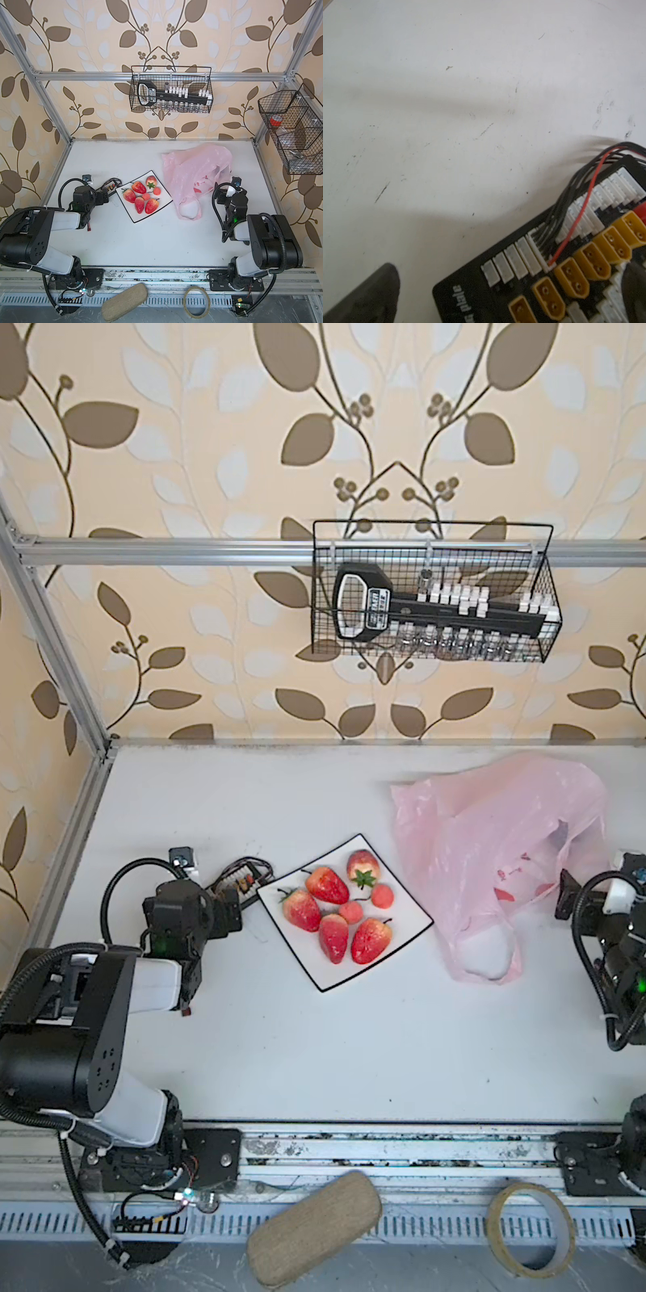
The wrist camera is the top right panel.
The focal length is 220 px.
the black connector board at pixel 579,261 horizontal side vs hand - Right.
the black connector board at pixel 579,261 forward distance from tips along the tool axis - 0.016 meters.
